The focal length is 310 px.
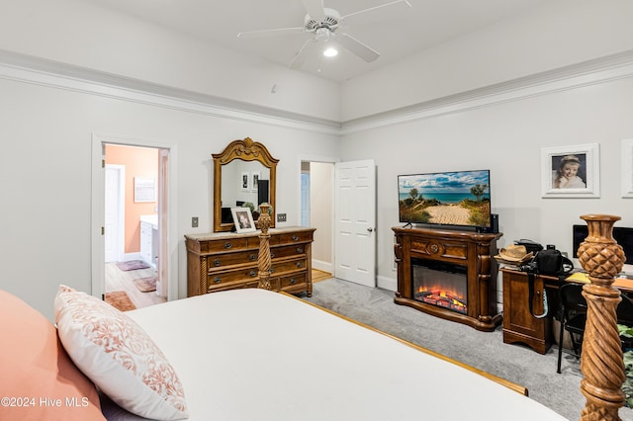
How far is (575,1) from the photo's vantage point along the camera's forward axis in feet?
9.70

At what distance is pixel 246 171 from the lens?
4418mm

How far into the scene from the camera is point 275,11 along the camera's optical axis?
10.4 ft

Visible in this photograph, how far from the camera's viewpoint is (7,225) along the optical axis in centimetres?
290

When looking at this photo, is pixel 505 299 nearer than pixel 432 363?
No

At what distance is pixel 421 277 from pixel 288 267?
5.88 feet

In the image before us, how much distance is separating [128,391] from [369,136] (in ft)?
15.9

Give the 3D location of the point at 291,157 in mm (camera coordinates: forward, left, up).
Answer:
(4961, 400, 839)

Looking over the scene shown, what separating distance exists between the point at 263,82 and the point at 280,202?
1.72m

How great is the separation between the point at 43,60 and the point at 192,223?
2136 mm

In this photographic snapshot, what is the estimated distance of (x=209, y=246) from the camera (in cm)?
359

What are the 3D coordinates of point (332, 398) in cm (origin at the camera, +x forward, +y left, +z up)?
(106, -6, -64)

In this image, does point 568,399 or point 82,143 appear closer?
point 568,399

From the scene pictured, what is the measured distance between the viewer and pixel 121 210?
6844 mm

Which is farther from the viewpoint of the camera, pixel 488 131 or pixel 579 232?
pixel 488 131

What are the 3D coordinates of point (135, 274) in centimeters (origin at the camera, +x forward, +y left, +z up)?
(576, 334, -117)

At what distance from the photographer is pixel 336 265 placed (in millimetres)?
5555

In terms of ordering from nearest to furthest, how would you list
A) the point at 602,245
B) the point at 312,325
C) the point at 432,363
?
the point at 602,245 → the point at 432,363 → the point at 312,325

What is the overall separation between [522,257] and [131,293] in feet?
16.7

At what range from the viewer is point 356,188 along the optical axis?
16.9ft

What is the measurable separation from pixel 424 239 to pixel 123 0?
13.5 feet

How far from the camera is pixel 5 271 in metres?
2.90

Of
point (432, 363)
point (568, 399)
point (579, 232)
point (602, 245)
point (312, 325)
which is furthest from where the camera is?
point (579, 232)
